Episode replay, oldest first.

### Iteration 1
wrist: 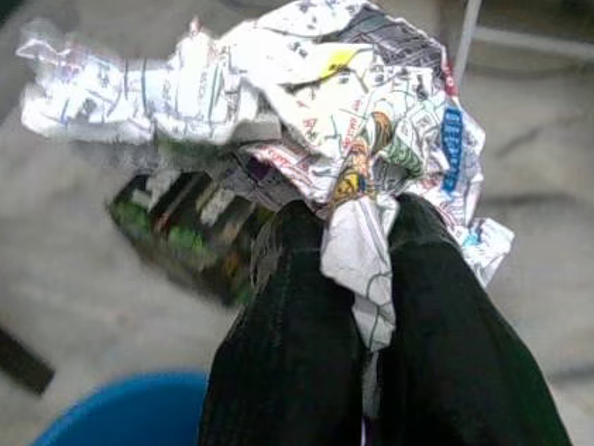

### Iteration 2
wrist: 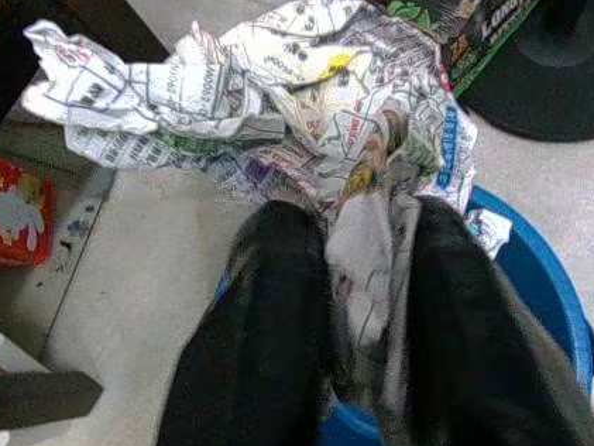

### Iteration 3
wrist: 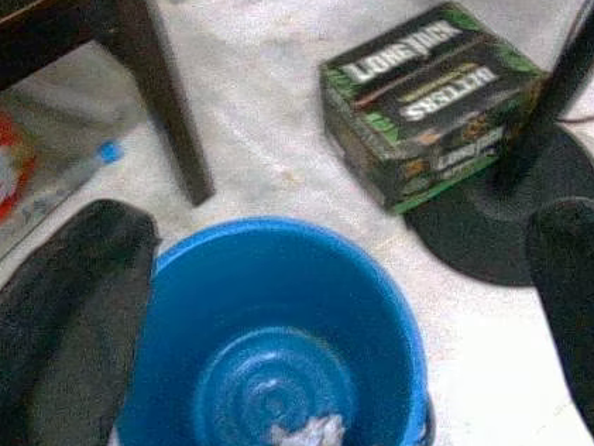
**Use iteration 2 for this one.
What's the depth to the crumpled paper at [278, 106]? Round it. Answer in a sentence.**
Along the camera's viewing axis, the crumpled paper at [278, 106] is 10 centimeters out.

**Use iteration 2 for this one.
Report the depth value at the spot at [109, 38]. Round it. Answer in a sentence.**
The spot at [109, 38] lies at roughly 43 centimeters from the camera.

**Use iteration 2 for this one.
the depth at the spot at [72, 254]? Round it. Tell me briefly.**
The scene depth at the spot at [72, 254] is 76 centimeters.

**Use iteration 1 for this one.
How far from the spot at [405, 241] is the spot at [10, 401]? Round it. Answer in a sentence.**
The distance of the spot at [10, 401] from the spot at [405, 241] is about 83 centimeters.

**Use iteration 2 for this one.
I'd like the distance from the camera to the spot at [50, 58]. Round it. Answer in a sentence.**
The camera sees the spot at [50, 58] at a depth of 8 centimeters.

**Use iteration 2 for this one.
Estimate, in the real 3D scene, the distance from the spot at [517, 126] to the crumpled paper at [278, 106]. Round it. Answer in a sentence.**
The distance from the spot at [517, 126] to the crumpled paper at [278, 106] is 61 centimeters.

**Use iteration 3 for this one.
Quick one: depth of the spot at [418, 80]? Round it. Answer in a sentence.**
From the lens, the spot at [418, 80] is about 71 centimeters away.

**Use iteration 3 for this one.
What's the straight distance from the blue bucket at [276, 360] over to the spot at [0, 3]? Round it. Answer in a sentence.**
A straight line from the blue bucket at [276, 360] to the spot at [0, 3] would be 49 centimeters long.

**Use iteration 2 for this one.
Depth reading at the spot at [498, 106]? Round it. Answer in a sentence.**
The distance from the camera to the spot at [498, 106] is 66 centimeters.

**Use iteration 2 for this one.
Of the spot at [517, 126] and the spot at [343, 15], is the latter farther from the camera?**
no

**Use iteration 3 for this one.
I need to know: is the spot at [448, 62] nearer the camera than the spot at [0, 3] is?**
no

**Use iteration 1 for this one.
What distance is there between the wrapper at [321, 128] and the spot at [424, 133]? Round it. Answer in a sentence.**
The wrapper at [321, 128] and the spot at [424, 133] are 2 centimeters apart.

